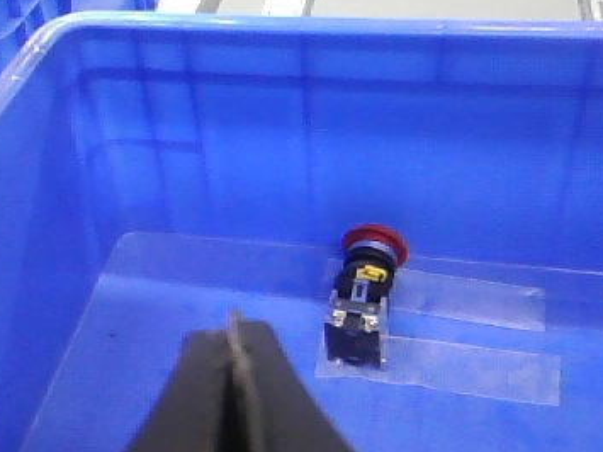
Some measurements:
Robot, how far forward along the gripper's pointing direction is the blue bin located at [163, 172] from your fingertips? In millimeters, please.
Looks like 382mm.

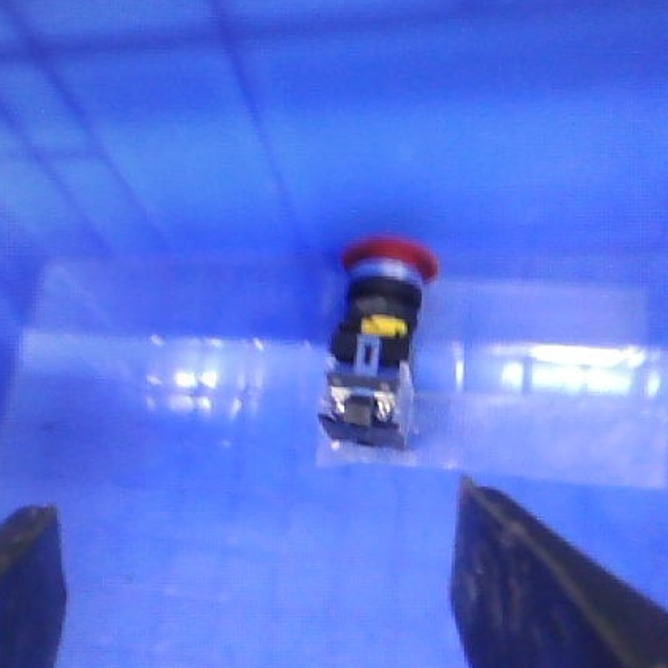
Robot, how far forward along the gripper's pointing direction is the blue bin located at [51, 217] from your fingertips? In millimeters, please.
Looks like 240mm.

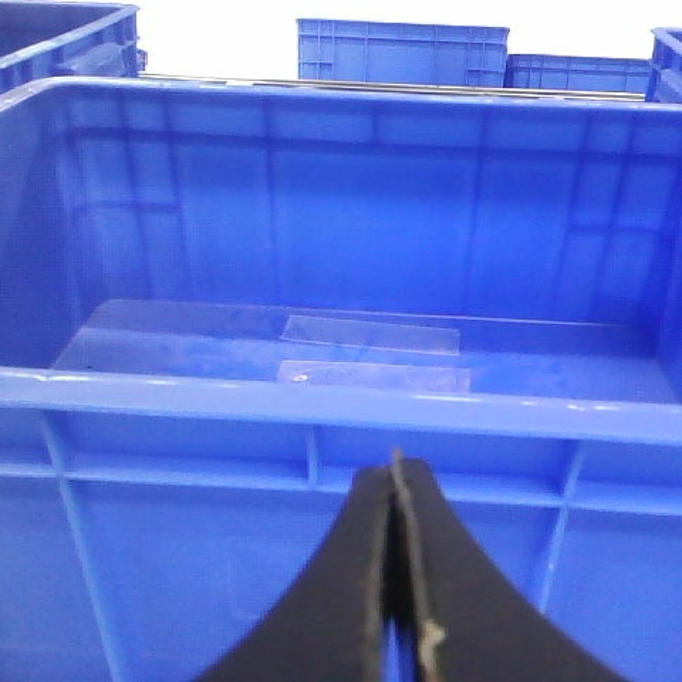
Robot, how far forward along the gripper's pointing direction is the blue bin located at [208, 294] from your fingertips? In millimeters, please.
Looks like 394mm.

